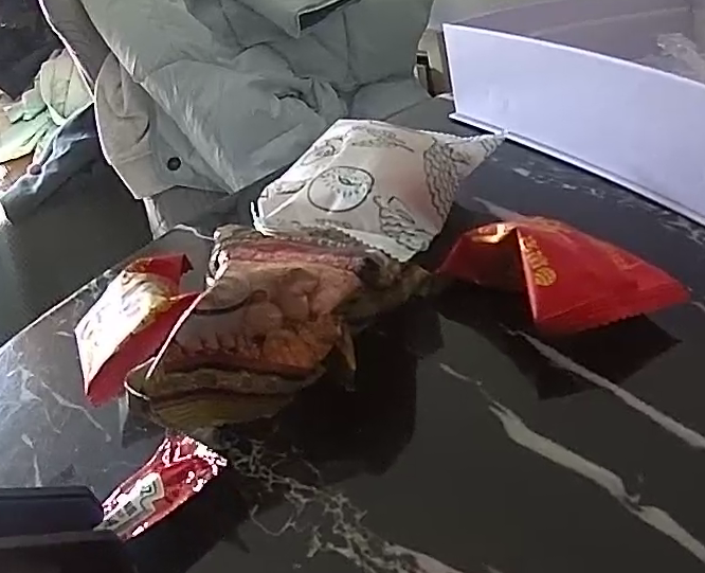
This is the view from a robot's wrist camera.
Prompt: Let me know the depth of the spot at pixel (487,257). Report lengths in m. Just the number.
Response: 0.212

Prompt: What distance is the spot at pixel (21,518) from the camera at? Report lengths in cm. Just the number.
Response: 15.2

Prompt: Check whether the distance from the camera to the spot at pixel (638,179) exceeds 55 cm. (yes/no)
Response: No.

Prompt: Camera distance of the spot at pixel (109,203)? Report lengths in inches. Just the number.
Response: 38.0

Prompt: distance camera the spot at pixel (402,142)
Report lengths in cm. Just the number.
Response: 24.9

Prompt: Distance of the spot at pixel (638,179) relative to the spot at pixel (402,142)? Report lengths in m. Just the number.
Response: 0.102

